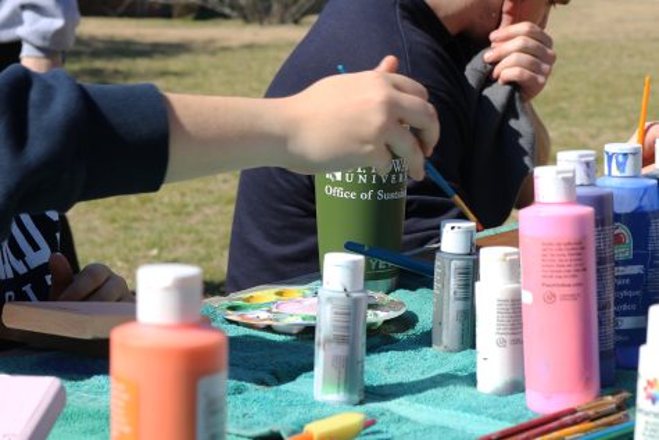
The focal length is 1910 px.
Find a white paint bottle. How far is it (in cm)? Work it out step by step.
Location: (340, 331)
Opposite edges: (337, 403), (344, 253)
Apparent size = sqrt((344 - 337)^2 + (403 - 253)^2) = 150 px
Physical size ≈ 11.1 cm
Depth = focal length * physical size / apparent size = 1910 * 11.1 / 150 = 141.3 cm
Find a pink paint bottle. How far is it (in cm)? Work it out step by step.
Location: (558, 294)
Opposite edges: (555, 167), (561, 408)
Apparent size = sqrt((561 - 555)^2 + (408 - 167)^2) = 241 px
Physical size ≈ 17.3 cm
Depth = focal length * physical size / apparent size = 1910 * 17.3 / 241 = 137.1 cm
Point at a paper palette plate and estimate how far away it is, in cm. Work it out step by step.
Location: (297, 308)
Opposite edges: (218, 308), (405, 308)
Apparent size = 405 - 218 = 187 px
Physical size ≈ 16.1 cm
Depth = focal length * physical size / apparent size = 1910 * 16.1 / 187 = 164.4 cm
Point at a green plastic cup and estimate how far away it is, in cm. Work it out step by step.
Location: (362, 215)
Opposite edges: (354, 170), (378, 290)
Apparent size = sqrt((378 - 354)^2 + (290 - 170)^2) = 122 px
Physical size ≈ 11.2 cm
Depth = focal length * physical size / apparent size = 1910 * 11.2 / 122 = 175.3 cm
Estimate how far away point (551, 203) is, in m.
1.37
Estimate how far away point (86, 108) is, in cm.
129.0
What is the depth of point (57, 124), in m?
1.28
